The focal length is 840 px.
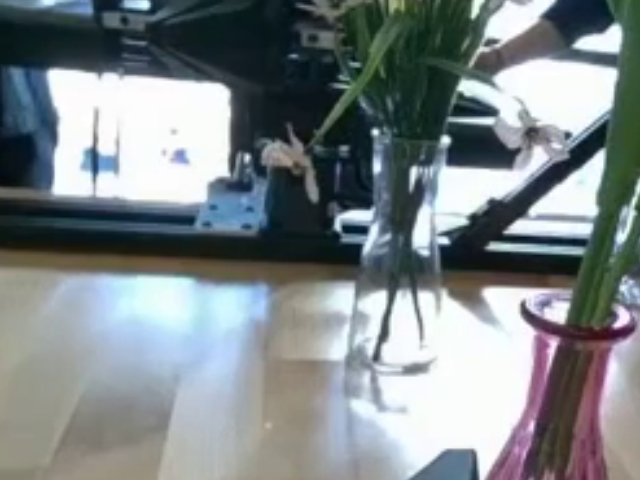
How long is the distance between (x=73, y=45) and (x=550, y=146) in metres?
0.570

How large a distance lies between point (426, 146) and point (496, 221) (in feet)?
0.902

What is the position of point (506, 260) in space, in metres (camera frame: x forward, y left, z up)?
(0.746, -0.167, -0.018)

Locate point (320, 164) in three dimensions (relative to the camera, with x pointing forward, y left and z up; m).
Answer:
(0.704, -0.003, 0.059)

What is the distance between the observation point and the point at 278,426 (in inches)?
18.44

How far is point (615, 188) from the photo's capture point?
19.6 centimetres

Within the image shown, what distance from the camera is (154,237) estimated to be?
28.75 inches

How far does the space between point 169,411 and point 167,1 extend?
25.4cm

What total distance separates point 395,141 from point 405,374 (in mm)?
148

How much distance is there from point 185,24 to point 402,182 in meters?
0.159

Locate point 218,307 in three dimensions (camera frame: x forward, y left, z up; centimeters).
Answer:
(63.4, 6.9, -5.0)

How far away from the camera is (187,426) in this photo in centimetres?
46.7

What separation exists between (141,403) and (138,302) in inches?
5.92

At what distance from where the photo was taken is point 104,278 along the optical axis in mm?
675

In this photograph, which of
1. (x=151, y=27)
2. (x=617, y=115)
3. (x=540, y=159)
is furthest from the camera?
(x=540, y=159)

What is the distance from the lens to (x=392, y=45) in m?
0.474

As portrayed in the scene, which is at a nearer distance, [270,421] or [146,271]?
[270,421]

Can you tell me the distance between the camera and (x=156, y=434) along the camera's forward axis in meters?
0.457

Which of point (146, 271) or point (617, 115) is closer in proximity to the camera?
point (617, 115)

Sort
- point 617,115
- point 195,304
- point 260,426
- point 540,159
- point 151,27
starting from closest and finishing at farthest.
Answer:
point 617,115, point 260,426, point 151,27, point 195,304, point 540,159

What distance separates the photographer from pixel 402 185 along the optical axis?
0.501 m

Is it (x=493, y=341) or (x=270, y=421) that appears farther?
(x=493, y=341)

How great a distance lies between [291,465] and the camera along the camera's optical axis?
1.411 feet
